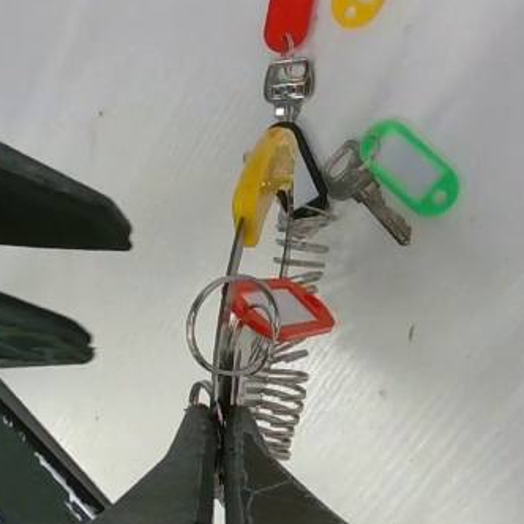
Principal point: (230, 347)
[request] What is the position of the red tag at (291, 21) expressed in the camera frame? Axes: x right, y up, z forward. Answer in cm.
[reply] (2.8, 14.7, 27.6)
